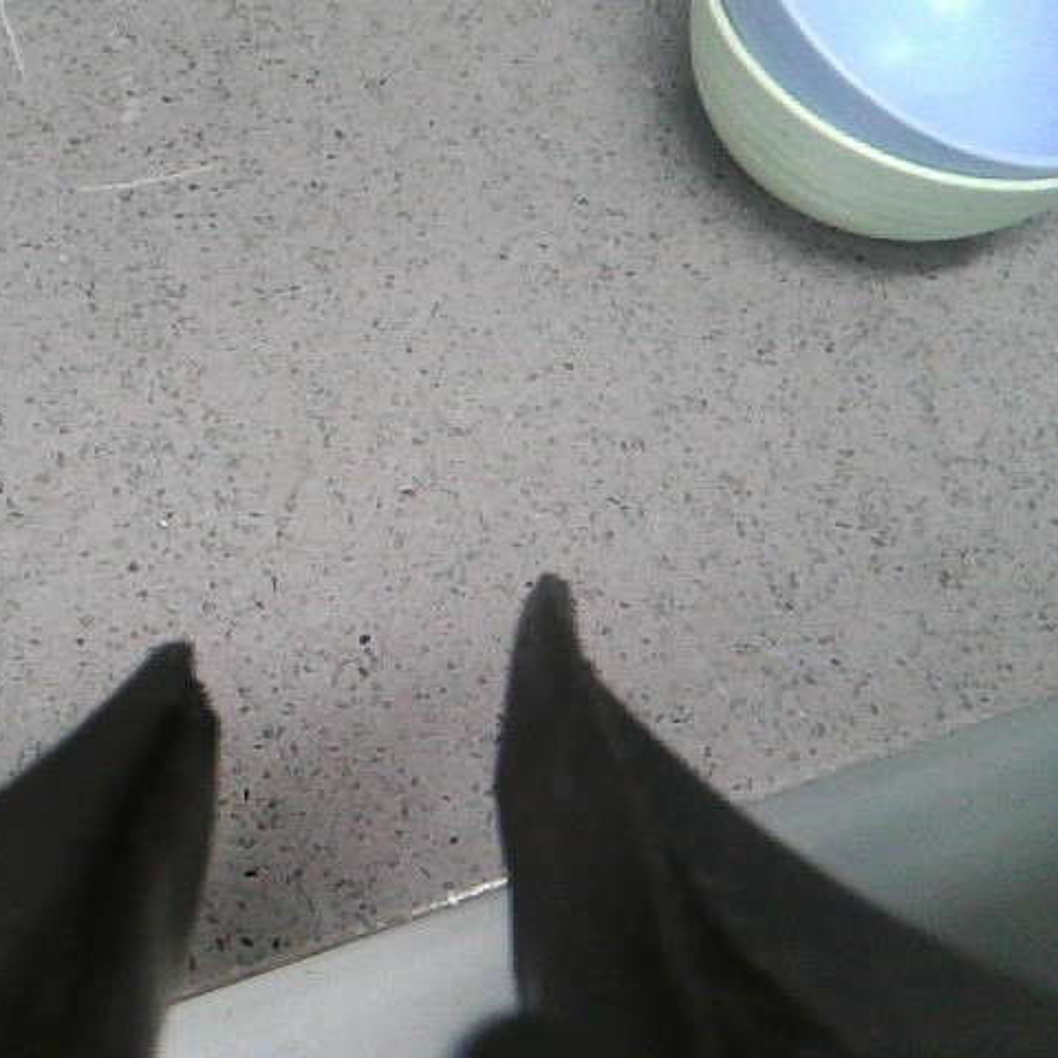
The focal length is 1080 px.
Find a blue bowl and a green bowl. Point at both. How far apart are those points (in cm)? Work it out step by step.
Blue bowl: at (962, 87), depth ~ 35.0 cm
Green bowl: at (858, 188), depth ~ 28.7 cm
Gap in the image plane ~ 7.8 cm
Depth gap = 35.0 - 28.7 = 6.3 cm
Total distance = sqrt(gap in the image plane**2 + depth gap**2) = sqrt(7.8**2 + 6.3**2) = 10.0 cm
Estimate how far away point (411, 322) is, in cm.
30.5
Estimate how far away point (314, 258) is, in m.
0.310
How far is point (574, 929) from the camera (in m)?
0.090
